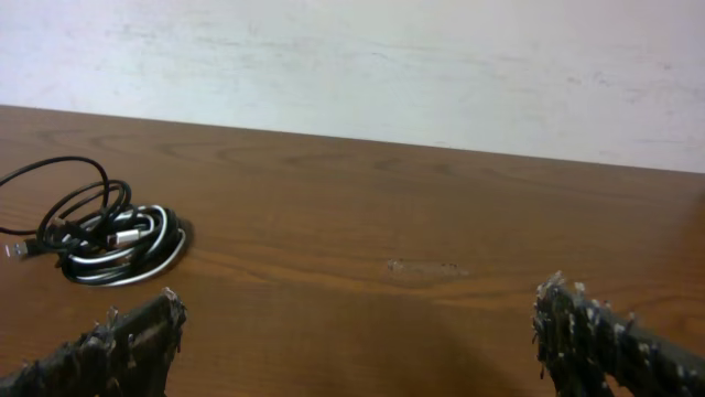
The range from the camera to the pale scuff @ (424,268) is 14.1 inches.
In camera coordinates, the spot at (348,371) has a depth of 10.3 inches.
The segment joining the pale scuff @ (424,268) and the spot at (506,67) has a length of 14.3 inches.
